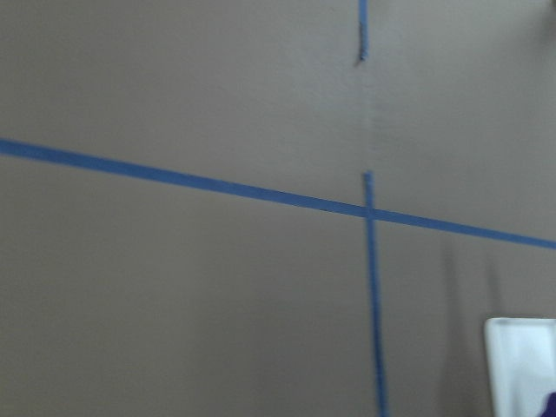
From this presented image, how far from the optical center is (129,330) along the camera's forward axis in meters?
0.257

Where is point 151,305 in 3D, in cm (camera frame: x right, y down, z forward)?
(-8.4, 6.2, 26.6)

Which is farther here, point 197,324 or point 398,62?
point 398,62

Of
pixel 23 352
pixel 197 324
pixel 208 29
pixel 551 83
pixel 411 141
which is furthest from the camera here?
pixel 551 83

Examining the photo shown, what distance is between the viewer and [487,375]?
0.378 m

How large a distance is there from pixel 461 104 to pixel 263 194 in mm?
277

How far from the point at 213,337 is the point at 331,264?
4.44 inches

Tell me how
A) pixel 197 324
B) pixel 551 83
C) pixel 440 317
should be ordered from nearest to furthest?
pixel 197 324
pixel 440 317
pixel 551 83

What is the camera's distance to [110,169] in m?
0.273

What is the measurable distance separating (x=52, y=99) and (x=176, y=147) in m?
0.085

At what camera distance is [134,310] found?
10.27 inches

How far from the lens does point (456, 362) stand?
36.6cm

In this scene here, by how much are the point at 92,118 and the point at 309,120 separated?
0.175 m

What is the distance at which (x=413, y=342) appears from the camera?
351 mm

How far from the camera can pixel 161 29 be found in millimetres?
311

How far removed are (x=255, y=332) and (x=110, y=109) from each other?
7.40 inches

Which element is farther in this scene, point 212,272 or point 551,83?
point 551,83

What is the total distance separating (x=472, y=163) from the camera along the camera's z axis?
1.442ft

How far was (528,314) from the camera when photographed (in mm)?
424

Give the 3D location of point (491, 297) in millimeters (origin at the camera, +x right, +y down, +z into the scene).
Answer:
(214, 87, 405)

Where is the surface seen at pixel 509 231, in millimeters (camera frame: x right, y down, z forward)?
(253, 23, 442)

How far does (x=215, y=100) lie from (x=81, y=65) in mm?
96
